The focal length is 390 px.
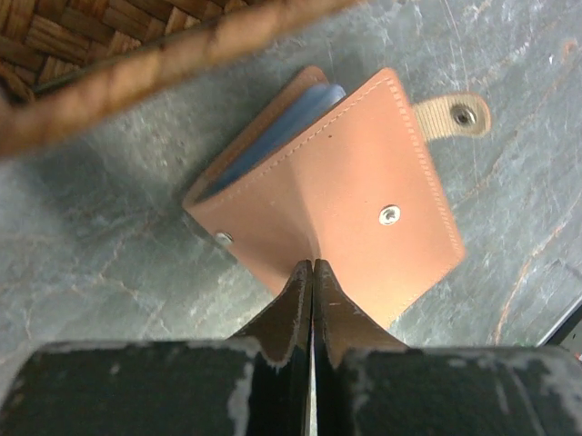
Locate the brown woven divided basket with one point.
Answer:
(154, 64)

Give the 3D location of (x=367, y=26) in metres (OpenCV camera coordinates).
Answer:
(0.031, -0.077, 0.156)

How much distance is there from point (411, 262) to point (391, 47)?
92 mm

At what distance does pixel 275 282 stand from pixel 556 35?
0.234 m

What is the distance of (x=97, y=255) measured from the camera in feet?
0.416

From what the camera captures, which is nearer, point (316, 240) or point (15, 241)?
point (15, 241)

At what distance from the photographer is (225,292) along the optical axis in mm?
156

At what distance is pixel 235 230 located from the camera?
5.25 inches

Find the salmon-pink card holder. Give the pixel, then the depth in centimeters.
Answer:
[354,191], 13.9 centimeters

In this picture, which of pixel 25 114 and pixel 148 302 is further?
pixel 148 302

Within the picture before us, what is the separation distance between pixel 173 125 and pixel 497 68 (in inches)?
7.11

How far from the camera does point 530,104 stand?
0.778ft

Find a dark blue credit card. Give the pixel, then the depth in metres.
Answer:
(276, 135), 0.138 metres

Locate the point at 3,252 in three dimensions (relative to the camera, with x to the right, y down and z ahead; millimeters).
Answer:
(-79, 9, 113)

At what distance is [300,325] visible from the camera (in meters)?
0.087

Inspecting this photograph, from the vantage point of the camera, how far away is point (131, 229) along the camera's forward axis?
13.0 cm

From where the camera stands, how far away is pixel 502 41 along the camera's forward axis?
204 millimetres

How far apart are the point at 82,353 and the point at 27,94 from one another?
0.094m

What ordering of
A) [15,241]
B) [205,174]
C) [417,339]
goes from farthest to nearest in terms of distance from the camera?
[417,339]
[205,174]
[15,241]

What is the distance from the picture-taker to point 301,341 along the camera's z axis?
0.080m
